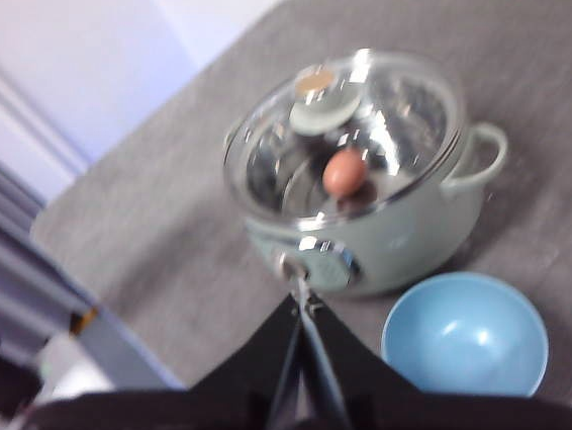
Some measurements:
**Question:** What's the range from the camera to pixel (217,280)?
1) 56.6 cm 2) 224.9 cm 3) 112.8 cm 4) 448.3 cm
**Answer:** 1

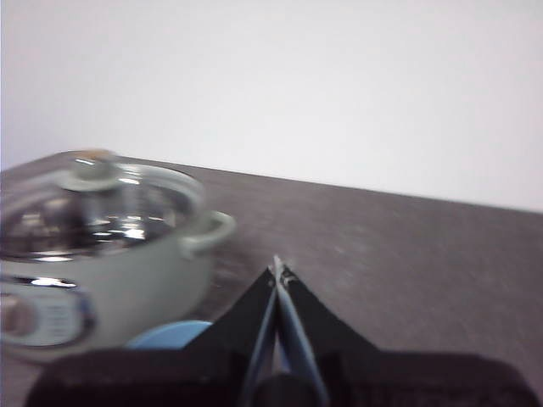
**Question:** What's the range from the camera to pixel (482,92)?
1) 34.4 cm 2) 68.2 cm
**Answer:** 2

